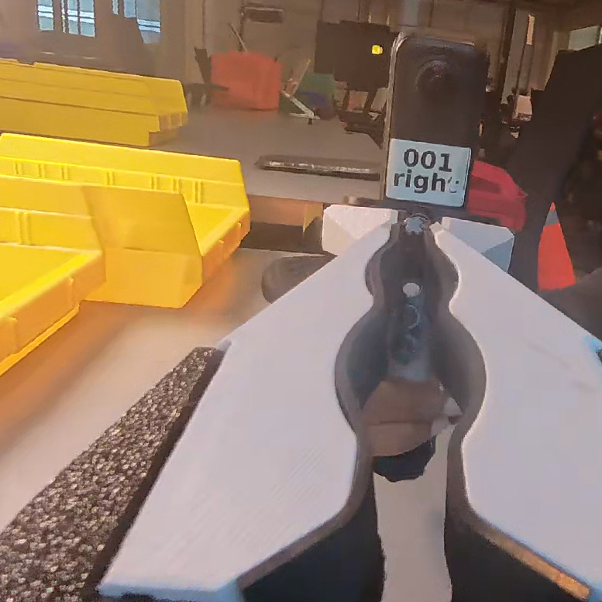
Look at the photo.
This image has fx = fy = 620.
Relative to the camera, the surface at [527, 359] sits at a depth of 9cm.
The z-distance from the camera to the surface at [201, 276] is 54cm.
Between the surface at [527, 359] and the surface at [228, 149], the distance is 106cm.
